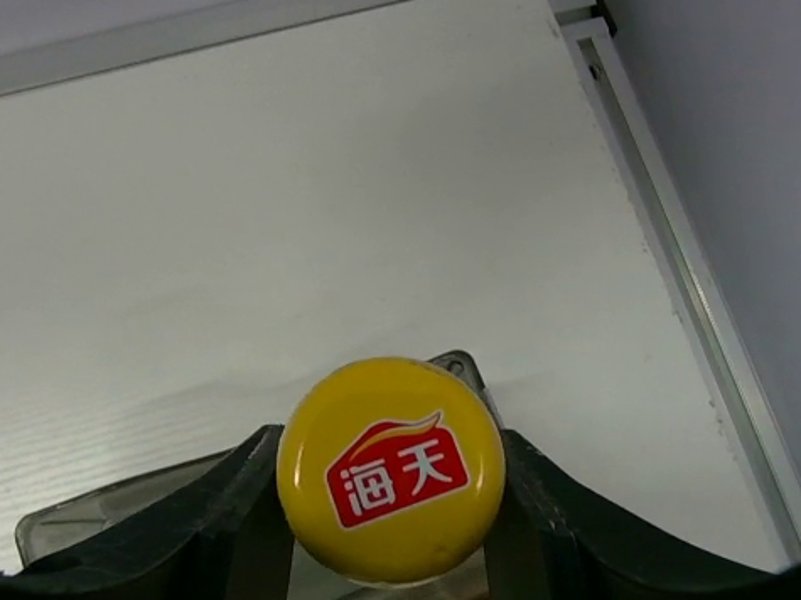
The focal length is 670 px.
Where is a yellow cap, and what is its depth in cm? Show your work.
Location: (390, 462)
Endpoints: (277, 471), (503, 471)
Size in the image = 503 - 277 = 226 px
Actual size ≈ 3.3 cm
Distance = focal length * actual size / size in the image = 670 * 3.3 / 226 = 9.8 cm
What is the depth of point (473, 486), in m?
0.10
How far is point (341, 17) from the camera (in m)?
0.33
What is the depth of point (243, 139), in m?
0.31
